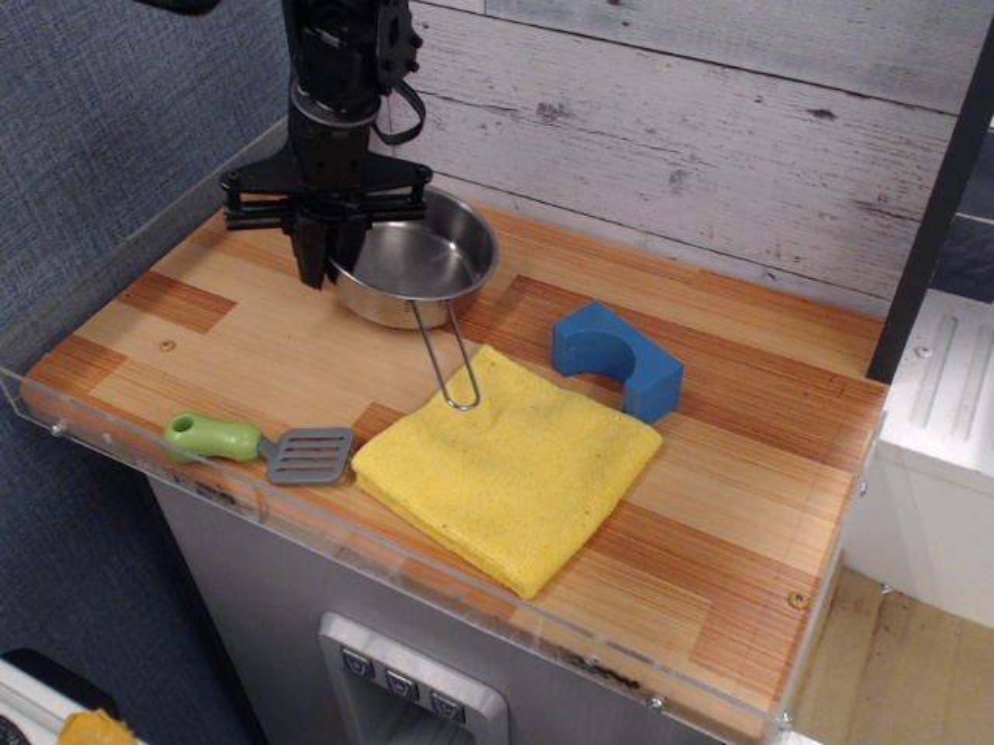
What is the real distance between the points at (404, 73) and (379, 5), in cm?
5.5
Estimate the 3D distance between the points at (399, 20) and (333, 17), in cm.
3.1
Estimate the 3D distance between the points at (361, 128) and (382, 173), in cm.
4.9
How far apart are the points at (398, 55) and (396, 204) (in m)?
0.090
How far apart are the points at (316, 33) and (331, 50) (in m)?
0.009
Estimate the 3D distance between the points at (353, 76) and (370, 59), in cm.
1.1
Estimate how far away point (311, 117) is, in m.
0.412
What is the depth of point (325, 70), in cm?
40.4
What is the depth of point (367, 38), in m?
0.397
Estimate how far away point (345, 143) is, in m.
0.432
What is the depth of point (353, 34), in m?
0.397
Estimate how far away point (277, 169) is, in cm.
45.1
